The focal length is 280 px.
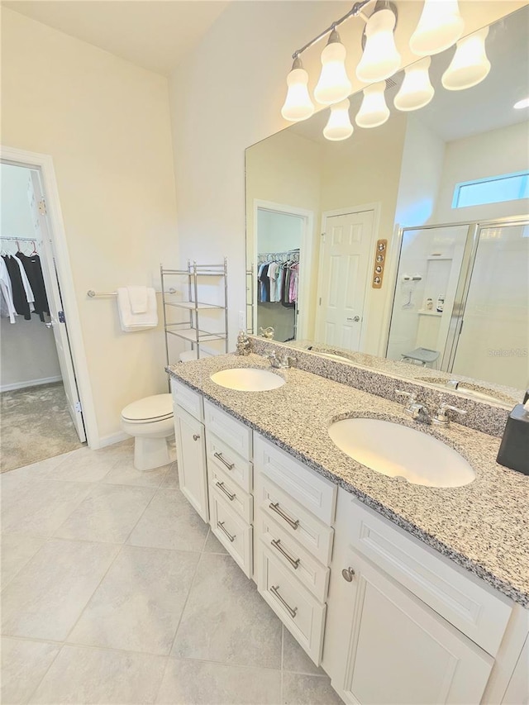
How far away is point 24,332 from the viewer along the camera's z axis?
335 cm

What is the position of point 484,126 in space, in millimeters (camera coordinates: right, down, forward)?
(656, -674, 845)

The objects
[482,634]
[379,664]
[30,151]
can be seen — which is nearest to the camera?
[482,634]

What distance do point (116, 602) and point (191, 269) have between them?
2078mm

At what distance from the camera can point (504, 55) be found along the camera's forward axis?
80cm

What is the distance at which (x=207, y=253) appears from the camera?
82.8 inches

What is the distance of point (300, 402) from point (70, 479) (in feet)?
6.06

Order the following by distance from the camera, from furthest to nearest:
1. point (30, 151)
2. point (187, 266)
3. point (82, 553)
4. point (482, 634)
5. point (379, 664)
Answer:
point (187, 266) → point (30, 151) → point (82, 553) → point (379, 664) → point (482, 634)

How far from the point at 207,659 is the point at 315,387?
111cm

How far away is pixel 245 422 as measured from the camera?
1.01 metres

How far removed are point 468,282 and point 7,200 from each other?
4.19m

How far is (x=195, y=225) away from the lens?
2191 millimetres

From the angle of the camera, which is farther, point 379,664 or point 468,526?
point 379,664

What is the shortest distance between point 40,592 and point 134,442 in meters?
1.20

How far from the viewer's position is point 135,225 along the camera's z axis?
2232 millimetres

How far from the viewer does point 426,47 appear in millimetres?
845

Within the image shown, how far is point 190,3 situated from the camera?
148 centimetres

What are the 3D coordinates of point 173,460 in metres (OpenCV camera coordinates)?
(-0.71, 0.84, 2.19)

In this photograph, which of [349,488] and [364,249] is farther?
[364,249]

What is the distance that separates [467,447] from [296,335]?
3.07 feet

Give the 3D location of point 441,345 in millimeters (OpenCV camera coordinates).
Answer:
(652, -27, 1044)

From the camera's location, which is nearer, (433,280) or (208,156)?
(433,280)

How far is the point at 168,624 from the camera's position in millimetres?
1166
